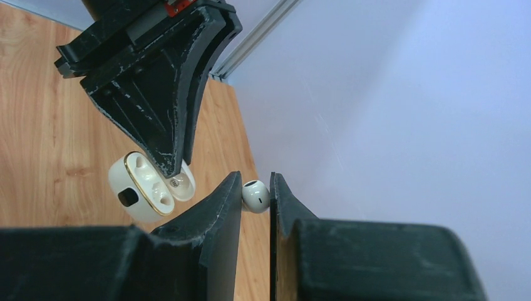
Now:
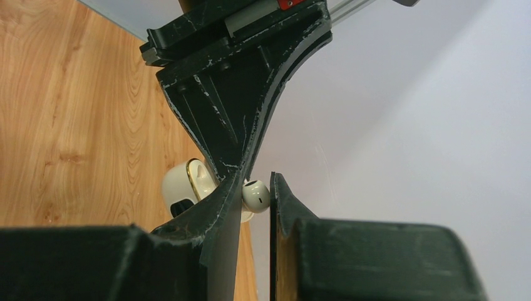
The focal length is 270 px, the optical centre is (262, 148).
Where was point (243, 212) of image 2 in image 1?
moved
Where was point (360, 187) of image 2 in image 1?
[366, 149]
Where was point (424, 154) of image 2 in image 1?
[426, 102]
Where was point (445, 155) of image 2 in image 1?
[448, 99]
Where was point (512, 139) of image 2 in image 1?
[519, 67]
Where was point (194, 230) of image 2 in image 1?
on the gripper
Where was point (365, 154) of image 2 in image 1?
[366, 115]
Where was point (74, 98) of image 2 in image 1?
[70, 116]
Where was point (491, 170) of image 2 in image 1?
[499, 104]
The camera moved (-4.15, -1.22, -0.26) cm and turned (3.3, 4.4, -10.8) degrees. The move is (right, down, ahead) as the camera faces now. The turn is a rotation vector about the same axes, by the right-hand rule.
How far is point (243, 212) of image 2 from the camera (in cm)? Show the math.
In image 1: it moved, so can't triangulate
Depth by eye ≈ 14.6 cm
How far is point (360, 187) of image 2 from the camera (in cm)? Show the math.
In image 1: (366, 149)
Lens distortion: small
Corrected for the turn = (366, 149) rotated by (-3.3, -4.4, 10.8) degrees = (340, 181)
Disparity in x = 340 - 360 = -20 px
Pixels from centre = 340 - 262 = 78 px
Depth = (focal length · move right - pixels from centre · move ahead) / disparity = (270 · (-4.15) - 78 · (-0.26)) / (-20) = (-1120.5 - (-20.28)) / (-20) = -1100.22 / (-20) = 55.0 cm
